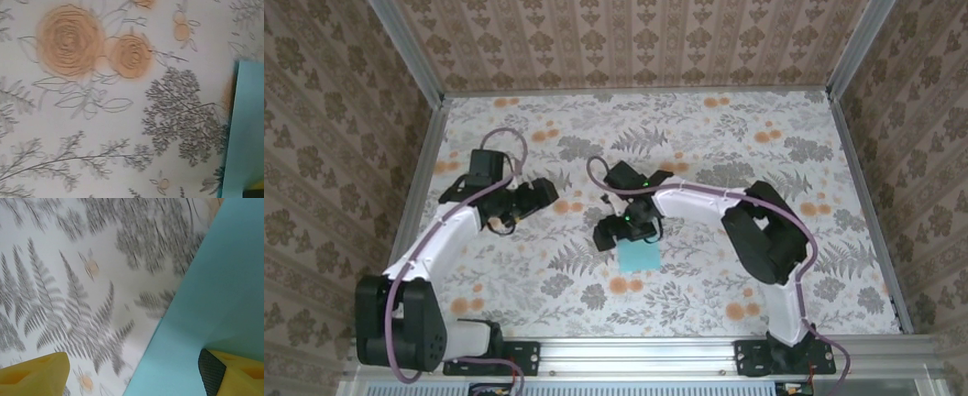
How far away from the viewer does the paper seen at [262, 139] sit?
(1) 20.2 centimetres
(2) 29.8 centimetres
(3) 13.7 centimetres
(4) 9.3 centimetres
Answer: (2)
How far away from the viewer does the surface at [156, 62] sit?
(1) 5.3 centimetres
(2) 11.0 centimetres
(3) 22.9 centimetres
(4) 2.6 centimetres
Answer: (3)
How far away from the viewer does the surface at [151, 27] sit?
(1) 22.3 centimetres
(2) 10.6 centimetres
(3) 46.8 centimetres
(4) 98.2 centimetres
Answer: (1)
